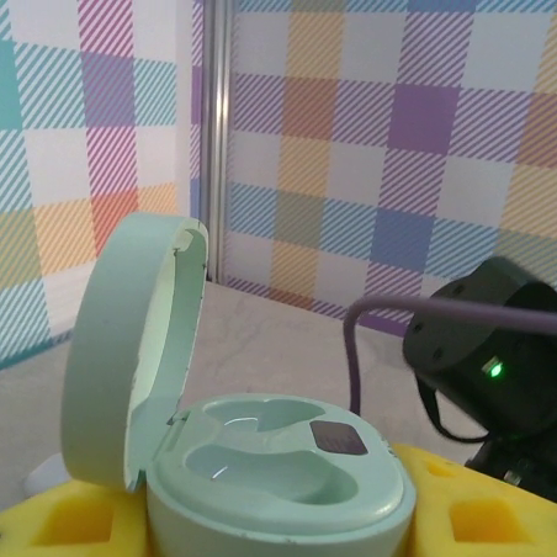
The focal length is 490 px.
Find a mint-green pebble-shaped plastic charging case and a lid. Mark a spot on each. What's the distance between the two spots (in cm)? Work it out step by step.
Mint-green pebble-shaped plastic charging case: at (263, 512), depth ≈ 5.6 cm
Lid: at (131, 350), depth ≈ 5.6 cm
Difference across the image ≈ 2.4 cm
Depth difference = 5.6 - 5.6 = 0.0 cm
Straight-line distance = √(difference across the image² + depth difference²) = √(2.4² + 0.0²) = 2.4 cm
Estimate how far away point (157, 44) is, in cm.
68.1
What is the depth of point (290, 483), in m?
0.068
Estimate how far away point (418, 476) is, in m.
0.073
